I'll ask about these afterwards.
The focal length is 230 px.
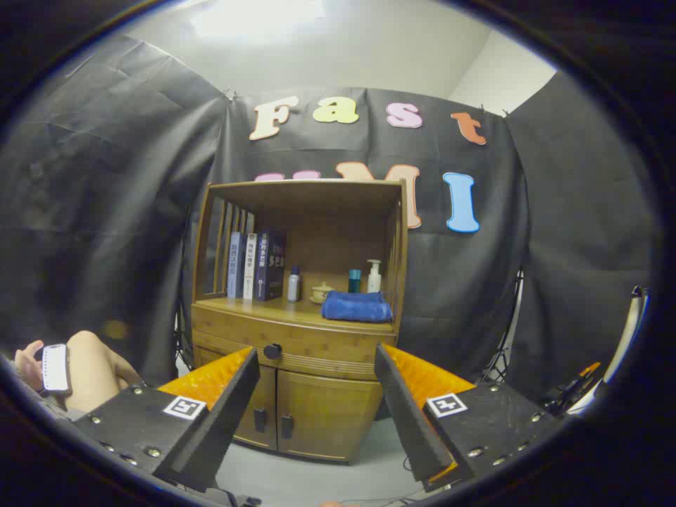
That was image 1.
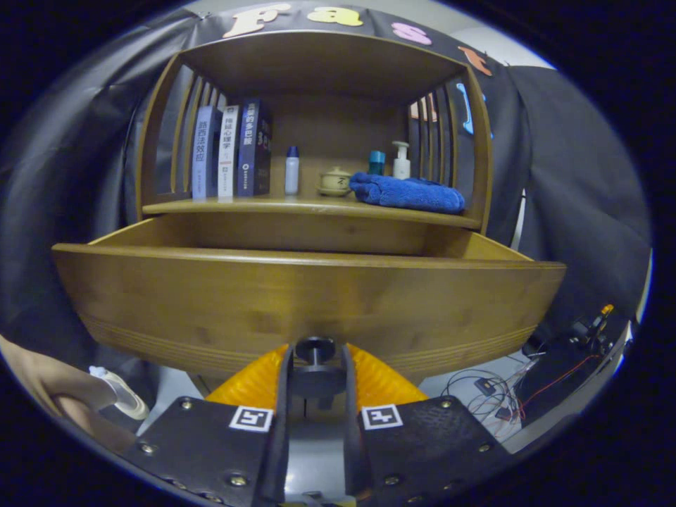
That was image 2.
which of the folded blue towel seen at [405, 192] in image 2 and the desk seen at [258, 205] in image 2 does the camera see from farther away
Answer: The folded blue towel
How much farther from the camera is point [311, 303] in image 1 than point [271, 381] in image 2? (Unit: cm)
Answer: 66.6 centimeters
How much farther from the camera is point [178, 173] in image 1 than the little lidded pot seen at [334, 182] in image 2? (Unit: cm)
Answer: 27.6 centimeters
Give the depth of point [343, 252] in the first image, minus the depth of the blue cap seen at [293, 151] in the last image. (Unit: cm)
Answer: 37.8 centimeters
